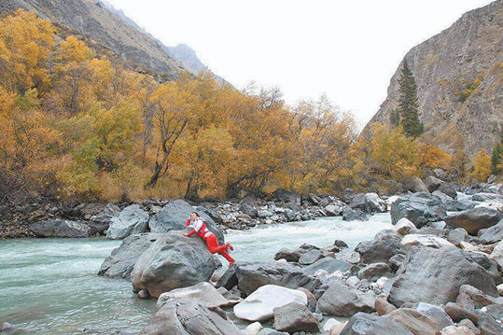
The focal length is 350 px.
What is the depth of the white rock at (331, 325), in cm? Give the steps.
Opposite edges: (322, 329), (337, 319)
Actual size ~ 31.9 cm
Size in the image = sqrt((337 - 322)**2 + (329 - 319)**2) = 18 px
Distance from the camera = focal length * actual size / size in the image = 350 * 31.9 / 18 = 620.3 cm
